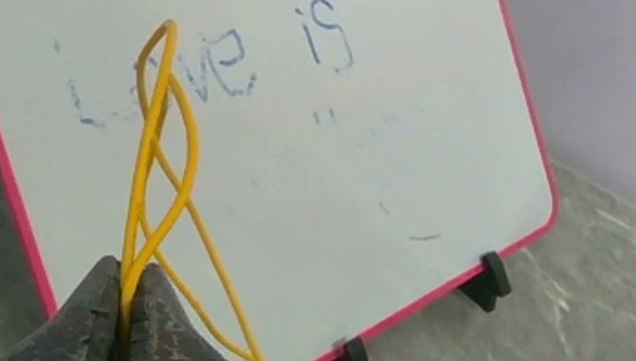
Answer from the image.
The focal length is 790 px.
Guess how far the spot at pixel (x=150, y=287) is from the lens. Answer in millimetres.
Maybe 126 millimetres.
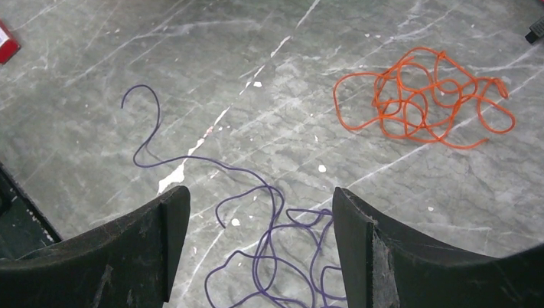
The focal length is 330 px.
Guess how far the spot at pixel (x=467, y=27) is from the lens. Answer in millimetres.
Maybe 315 millimetres.
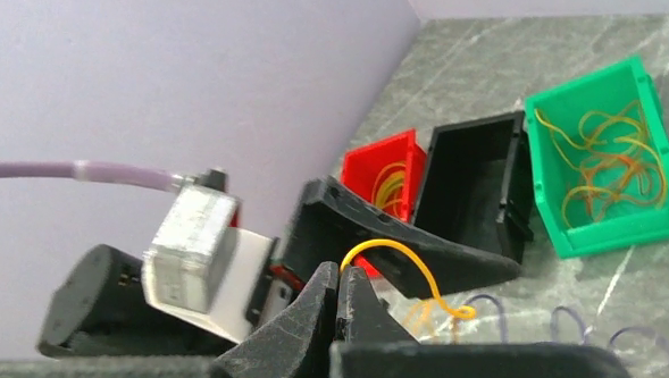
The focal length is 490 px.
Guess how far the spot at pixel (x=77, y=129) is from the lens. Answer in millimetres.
Maybe 652 millimetres.
